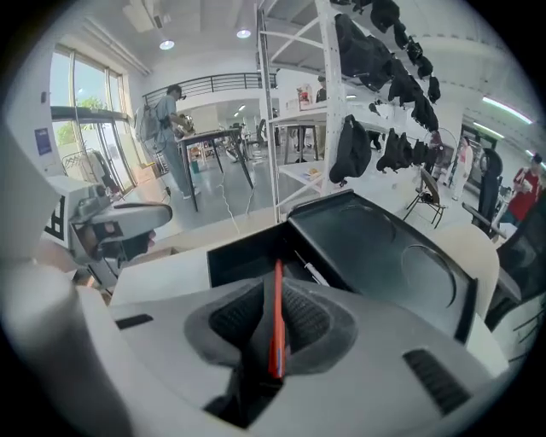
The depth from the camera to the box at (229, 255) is 17 cm.
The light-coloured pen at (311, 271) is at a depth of 16 cm.
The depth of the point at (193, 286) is 17 cm.
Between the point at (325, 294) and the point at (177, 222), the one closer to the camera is the point at (325, 294).
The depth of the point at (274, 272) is 18 cm.
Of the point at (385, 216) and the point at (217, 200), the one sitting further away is the point at (217, 200).
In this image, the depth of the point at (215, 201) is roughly 150 cm.
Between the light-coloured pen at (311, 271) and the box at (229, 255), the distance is 11 cm.
